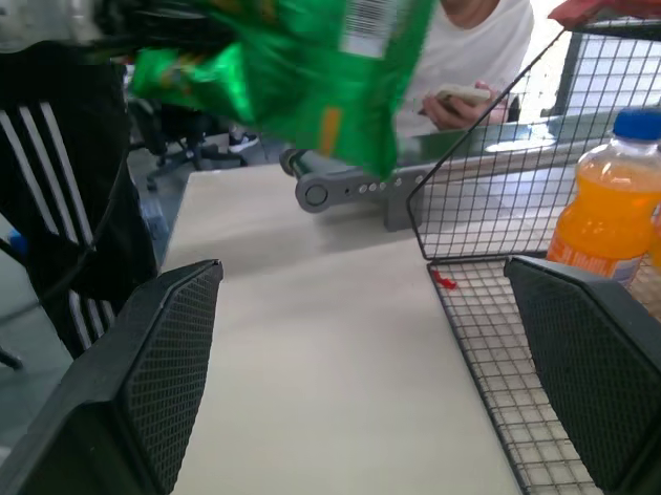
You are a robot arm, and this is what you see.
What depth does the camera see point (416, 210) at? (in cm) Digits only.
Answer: 45.0
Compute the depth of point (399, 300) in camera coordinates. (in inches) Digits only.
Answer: 14.1
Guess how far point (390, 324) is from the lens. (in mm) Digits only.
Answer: 333
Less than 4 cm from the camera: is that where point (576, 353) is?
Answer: no
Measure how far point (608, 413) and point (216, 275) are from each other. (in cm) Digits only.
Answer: 8.0
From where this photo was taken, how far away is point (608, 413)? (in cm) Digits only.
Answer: 6.6
